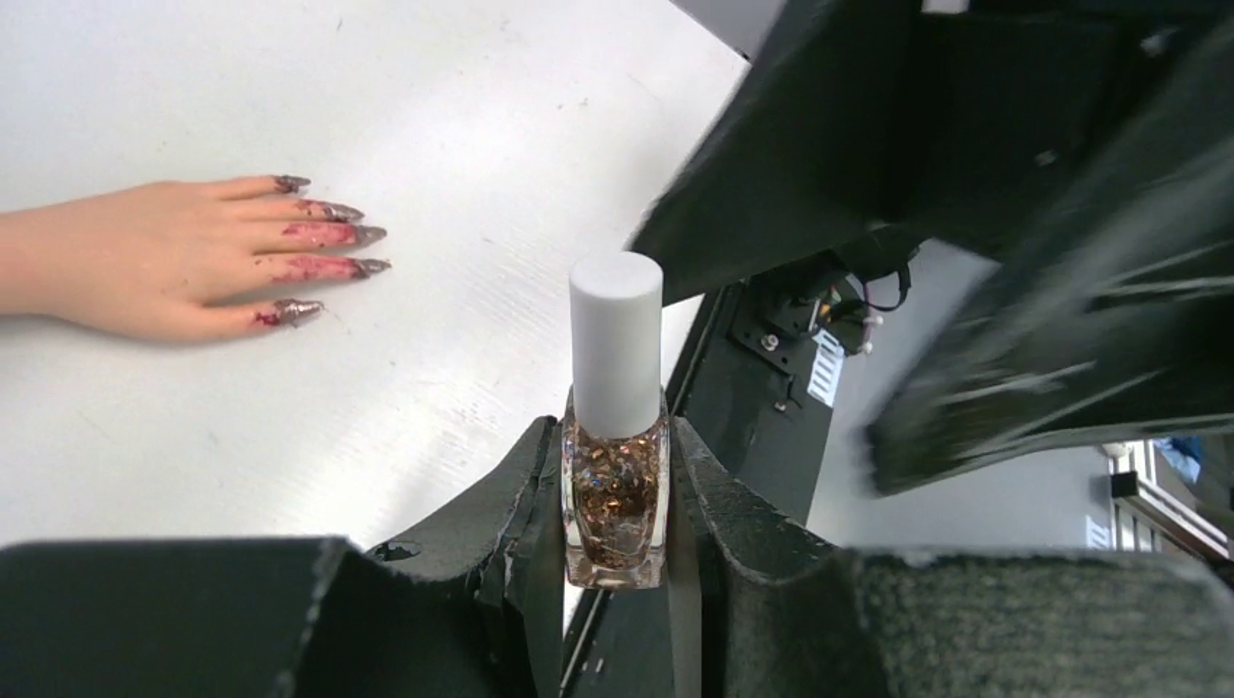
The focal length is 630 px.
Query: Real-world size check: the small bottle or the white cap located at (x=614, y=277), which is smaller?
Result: The white cap
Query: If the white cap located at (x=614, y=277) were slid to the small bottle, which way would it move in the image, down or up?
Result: Down
